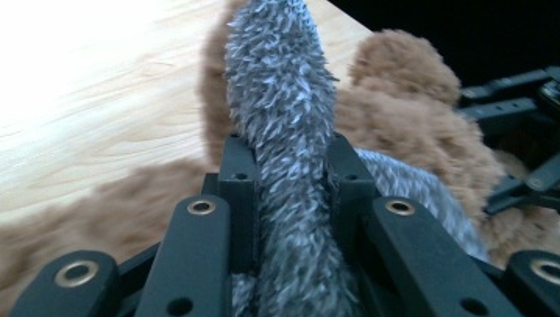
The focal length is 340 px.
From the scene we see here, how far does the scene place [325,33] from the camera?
45.6 centimetres

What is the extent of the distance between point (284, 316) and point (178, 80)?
253 millimetres

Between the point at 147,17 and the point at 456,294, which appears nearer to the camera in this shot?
the point at 456,294

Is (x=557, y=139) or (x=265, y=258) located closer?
(x=265, y=258)

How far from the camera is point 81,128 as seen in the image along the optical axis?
22.3 cm

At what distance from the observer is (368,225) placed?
0.255 ft

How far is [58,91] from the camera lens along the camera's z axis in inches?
9.28

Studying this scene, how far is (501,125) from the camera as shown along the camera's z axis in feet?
0.74

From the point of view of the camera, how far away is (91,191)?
198 millimetres

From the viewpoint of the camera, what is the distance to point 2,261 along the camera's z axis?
0.519 feet

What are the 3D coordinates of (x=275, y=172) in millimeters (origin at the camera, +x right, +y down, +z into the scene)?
(-1, 4, 93)

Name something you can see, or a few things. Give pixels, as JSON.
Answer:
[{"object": "bear", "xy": [414, 124]}]

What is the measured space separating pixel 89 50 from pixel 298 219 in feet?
0.88

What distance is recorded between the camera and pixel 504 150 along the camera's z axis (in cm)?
24.4

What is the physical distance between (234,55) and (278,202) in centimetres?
4.8

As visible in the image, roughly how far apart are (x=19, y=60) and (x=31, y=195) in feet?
0.40

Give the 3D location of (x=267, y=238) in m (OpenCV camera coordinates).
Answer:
(-0.003, 0.020, 0.087)

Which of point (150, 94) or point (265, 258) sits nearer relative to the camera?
point (265, 258)
